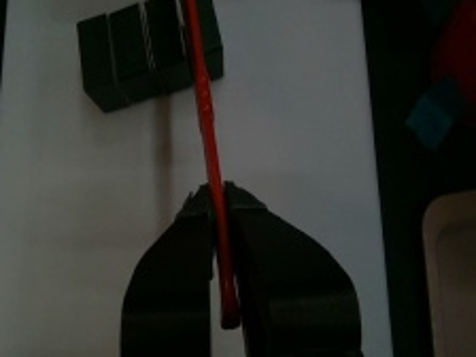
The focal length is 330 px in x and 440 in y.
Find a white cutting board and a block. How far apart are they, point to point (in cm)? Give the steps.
White cutting board: pixel (81, 192), depth ≈ 23.9 cm
Block: pixel (100, 86), depth ≈ 21.3 cm
Offset in the image plane ≈ 5.7 cm
Depth offset = 23.9 - 21.3 = 2.6 cm
Total distance = sqrt(offset in the image plane^2 + depth offset^2) = sqrt(5.7^2 + 2.6^2) = 6.3 cm
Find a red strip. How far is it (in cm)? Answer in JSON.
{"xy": [230, 302], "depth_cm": 10.6}
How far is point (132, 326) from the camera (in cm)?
7.1
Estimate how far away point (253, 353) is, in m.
0.10
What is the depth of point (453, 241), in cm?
21.8
